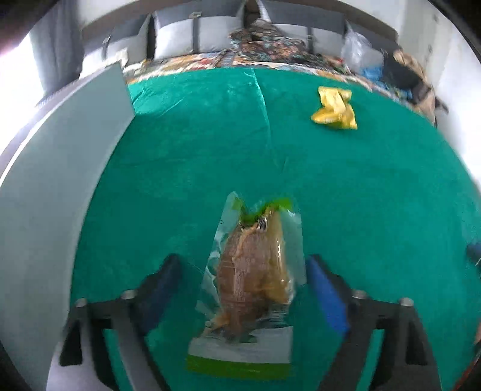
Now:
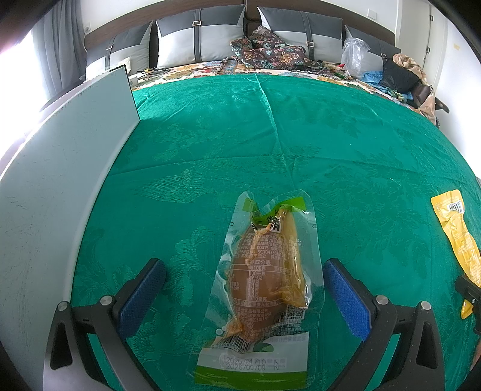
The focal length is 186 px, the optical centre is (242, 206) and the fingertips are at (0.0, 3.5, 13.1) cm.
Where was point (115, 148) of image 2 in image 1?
[111, 144]
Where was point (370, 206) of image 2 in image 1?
[359, 205]
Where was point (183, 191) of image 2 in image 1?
[176, 187]
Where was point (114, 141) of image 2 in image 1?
[109, 136]
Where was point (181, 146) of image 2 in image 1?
[174, 142]
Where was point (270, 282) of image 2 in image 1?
[255, 279]
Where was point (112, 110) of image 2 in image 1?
[107, 107]
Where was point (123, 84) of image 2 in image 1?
[118, 82]
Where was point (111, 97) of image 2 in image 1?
[106, 94]
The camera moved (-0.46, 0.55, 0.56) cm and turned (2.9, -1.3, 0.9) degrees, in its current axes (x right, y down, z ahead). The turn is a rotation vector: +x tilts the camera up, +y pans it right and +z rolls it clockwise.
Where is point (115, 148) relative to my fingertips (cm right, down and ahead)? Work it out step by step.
Match in image 1: (111, 144)
Lens distortion: too large to triangulate
Estimated depth ≈ 17.9 cm
Right of the camera ≈ -15.5 cm
Down from the camera ≈ -7.1 cm
Offset = (right, down, depth) - fingertips = (-15.5, -7.1, 17.9) - (0.0, 3.5, 13.1) = (-15.5, -10.6, 4.8) cm
If I closed now, would that point be between the fingertips? no
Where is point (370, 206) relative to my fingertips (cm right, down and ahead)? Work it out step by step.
Match in image 1: (359, 205)
Lens distortion: too large to triangulate
Estimated depth ≈ 13.8 cm
Right of the camera ≈ 11.5 cm
Down from the camera ≈ -0.1 cm
Offset = (right, down, depth) - fingertips = (11.5, -0.1, 13.8) - (0.0, 3.5, 13.1) = (11.5, -3.6, 0.7) cm
If I closed now, would that point be between the fingertips? no
